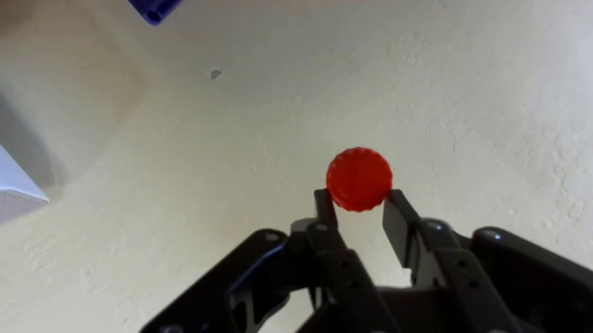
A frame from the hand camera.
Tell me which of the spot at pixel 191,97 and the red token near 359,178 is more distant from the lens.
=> The spot at pixel 191,97.
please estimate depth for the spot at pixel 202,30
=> Around 38.1 cm.
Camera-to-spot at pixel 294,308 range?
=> Around 39.4 cm.
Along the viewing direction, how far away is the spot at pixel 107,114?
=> Around 39.2 cm.
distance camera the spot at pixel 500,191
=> Around 36.9 cm.
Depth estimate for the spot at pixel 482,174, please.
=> Around 36.9 cm.
